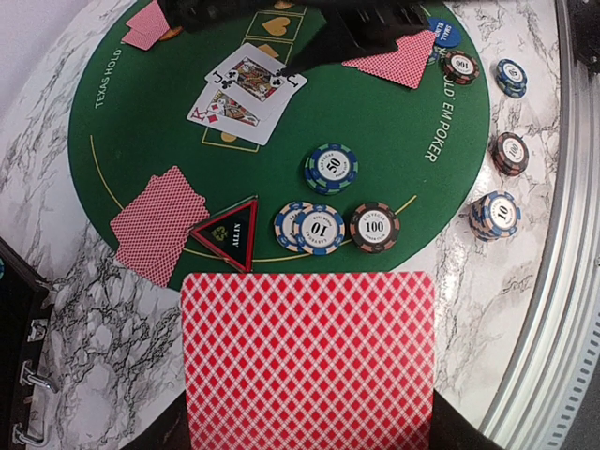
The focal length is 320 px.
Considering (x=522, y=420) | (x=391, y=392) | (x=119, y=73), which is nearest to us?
(x=391, y=392)

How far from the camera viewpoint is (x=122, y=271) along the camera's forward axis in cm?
26.1

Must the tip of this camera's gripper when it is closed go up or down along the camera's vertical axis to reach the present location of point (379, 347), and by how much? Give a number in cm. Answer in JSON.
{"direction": "up", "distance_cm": 2.6}

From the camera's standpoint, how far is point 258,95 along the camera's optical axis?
0.928 ft

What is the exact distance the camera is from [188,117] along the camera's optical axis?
282mm

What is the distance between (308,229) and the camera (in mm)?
247

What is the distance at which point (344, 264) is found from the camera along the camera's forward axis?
25.5cm

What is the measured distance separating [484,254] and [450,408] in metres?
0.227

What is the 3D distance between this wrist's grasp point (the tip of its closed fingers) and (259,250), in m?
0.174

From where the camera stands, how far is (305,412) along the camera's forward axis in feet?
0.224

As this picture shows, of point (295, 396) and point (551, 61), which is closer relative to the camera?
point (295, 396)

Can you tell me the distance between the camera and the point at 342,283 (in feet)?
0.237

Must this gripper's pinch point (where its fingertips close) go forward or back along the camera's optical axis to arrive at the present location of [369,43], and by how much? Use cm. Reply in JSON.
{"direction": "forward", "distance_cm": 5.1}

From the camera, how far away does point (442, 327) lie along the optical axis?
246 mm

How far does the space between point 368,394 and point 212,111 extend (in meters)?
0.284

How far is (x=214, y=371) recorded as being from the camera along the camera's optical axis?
7.0 cm

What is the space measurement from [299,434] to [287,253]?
193 mm

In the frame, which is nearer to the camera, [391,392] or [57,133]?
[391,392]

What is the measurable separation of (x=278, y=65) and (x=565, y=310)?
38.8 centimetres

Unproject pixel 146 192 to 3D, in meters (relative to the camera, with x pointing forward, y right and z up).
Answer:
(0.270, -0.149, 0.036)

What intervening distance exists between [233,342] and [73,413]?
332 mm

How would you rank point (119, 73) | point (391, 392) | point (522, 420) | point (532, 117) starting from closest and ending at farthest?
point (391, 392), point (522, 420), point (532, 117), point (119, 73)

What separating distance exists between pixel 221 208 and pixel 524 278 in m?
0.288

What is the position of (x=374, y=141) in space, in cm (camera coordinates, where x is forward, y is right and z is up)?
(27.2, 6.2, 8.1)

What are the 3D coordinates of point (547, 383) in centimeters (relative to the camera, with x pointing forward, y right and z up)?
(23.1, 24.5, -15.5)

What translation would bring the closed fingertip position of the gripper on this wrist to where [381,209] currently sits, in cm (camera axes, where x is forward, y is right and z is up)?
(15.4, 5.9, 7.1)

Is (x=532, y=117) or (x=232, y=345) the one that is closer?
(x=232, y=345)
